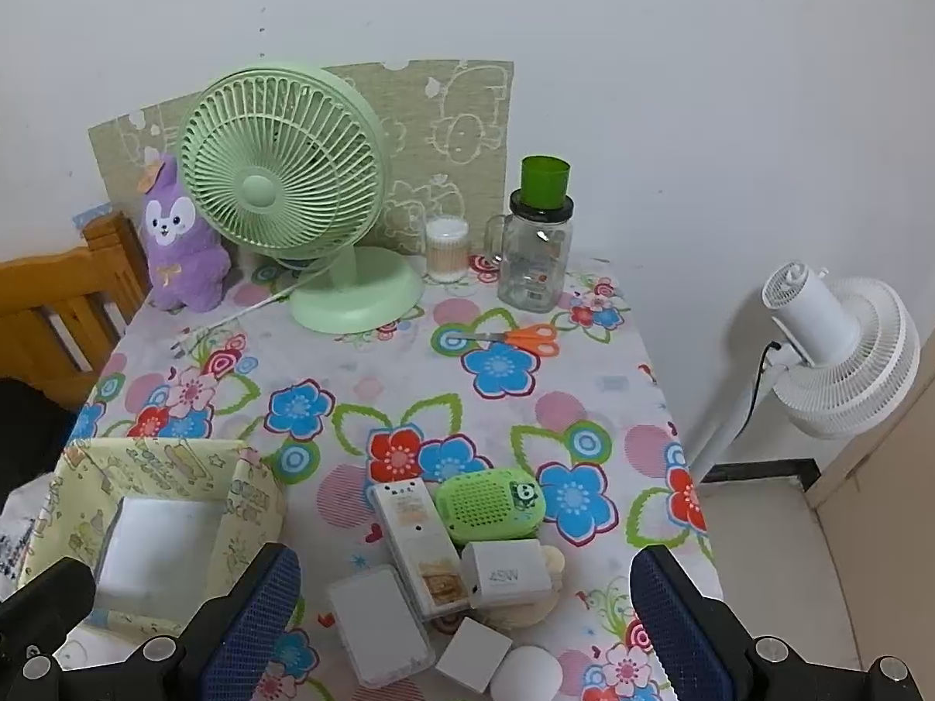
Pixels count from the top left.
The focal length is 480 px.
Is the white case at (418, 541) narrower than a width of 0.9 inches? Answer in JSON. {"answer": false}
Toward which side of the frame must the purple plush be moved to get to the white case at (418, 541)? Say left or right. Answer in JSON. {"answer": "right"}
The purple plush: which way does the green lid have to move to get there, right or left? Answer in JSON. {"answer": "left"}
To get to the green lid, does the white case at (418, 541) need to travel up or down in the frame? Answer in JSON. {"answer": "up"}
